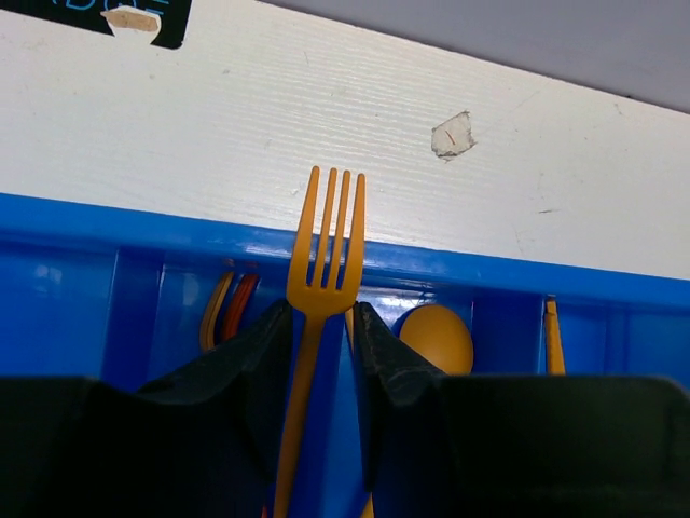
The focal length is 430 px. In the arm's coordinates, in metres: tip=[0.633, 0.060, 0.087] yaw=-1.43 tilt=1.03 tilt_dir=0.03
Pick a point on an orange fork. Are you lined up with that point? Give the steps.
Orange fork: at (321, 298)
Where the gripper would land if it went straight down: (321, 310)
Offset right in the picture ≈ -0.003 m
Offset up in the picture ≈ 0.003 m
Picture right, in the arm's axes = (cos(yaw), sin(yaw)) = (cos(-1.43), sin(-1.43)) = (0.140, -0.990)
Picture up, in the arm's axes = (-sin(yaw), cos(yaw)) = (0.990, 0.140)
Move = offset right × picture right + offset up × picture up = -0.003 × (0.140, -0.990) + 0.003 × (0.990, 0.140) = (0.003, 0.003) m
New position = tip + move = (0.633, 0.060) + (0.003, 0.003) = (0.636, 0.063) m
Distance to move = √(0.003² + 0.003²) = 0.004 m
Lined up (within 0.02 m)? 0.004 < 0.02, so yes
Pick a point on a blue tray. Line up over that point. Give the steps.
Blue tray: at (453, 275)
Where the gripper would land if it went straight down: (321, 310)
Offset right in the picture ≈ 0.042 m
Offset up in the picture ≈ 0.011 m
Picture right, in the arm's axes = (cos(yaw), sin(yaw)) = (cos(-1.43), sin(-1.43)) = (0.140, -0.990)
Picture up, in the arm's axes = (-sin(yaw), cos(yaw)) = (0.990, 0.140)
Move = offset right × picture right + offset up × picture up = 0.042 × (0.140, -0.990) + 0.011 × (0.990, 0.140) = (0.017, -0.040) m
New position = tip + move = (0.633, 0.060) + (0.017, -0.040) = (0.650, 0.020) m
Distance to move = √(0.017² + (-0.040)²) = 0.043 m
Lined up before the move (within 0.02 m)? 0.043 ≥ 0.02, so no
